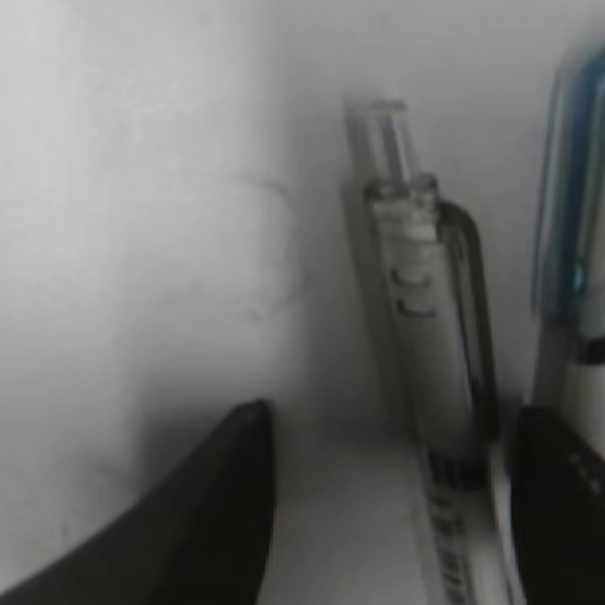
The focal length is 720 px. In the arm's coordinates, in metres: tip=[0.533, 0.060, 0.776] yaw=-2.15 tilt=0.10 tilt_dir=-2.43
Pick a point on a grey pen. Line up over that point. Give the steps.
Grey pen: at (440, 339)
Spot straight below the gripper: (385, 454)
Gap right in the image ≈ 0.007 m
Gap up in the image ≈ 0.026 m
Image right, in the arm's axes = (cos(yaw), sin(yaw)) = (cos(-2.15), sin(-2.15)) = (-0.547, -0.837)
Image up, in the arm's axes = (-sin(yaw), cos(yaw)) = (0.837, -0.547)
Move = gap right × image right + gap up × image up = 0.007 × (-0.547, -0.837) + 0.026 × (0.837, -0.547) = (0.018, -0.020) m
Goal = tip + move = (0.533, 0.060) + (0.018, -0.020) = (0.551, 0.040) m
Distance to move = √(0.018² + (-0.020)²) = 0.027 m
Lined up before moving (within 0.02 m)? 0.027 ≥ 0.02, so no
